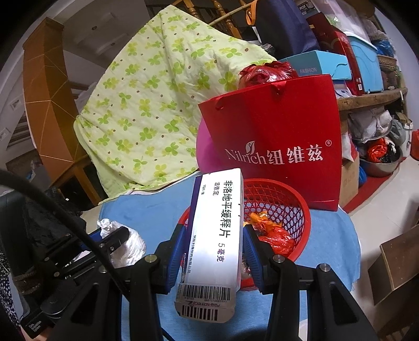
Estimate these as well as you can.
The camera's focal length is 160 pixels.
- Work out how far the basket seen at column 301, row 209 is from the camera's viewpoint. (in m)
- 0.237 m or so.
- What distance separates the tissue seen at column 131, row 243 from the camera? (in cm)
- Maybe 17.5 cm.
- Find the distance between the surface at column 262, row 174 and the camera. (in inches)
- Maybe 14.9 in.
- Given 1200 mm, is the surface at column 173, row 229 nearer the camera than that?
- Yes
